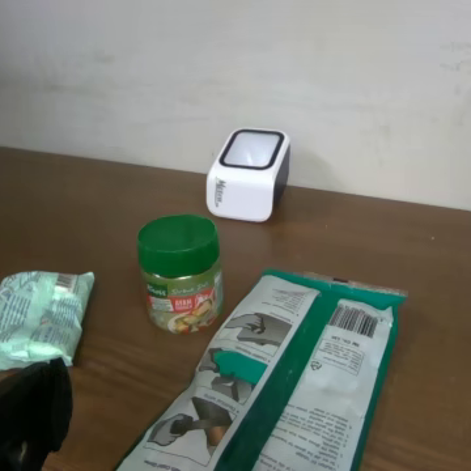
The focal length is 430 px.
- Suppose the picture is mirrored top-to-bottom. Is the jar then to the right or left of the green package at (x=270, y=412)?
= left
- If the arm must stay on the far side of the jar from the green package, which side of the jar should it be on, right or left?
= left
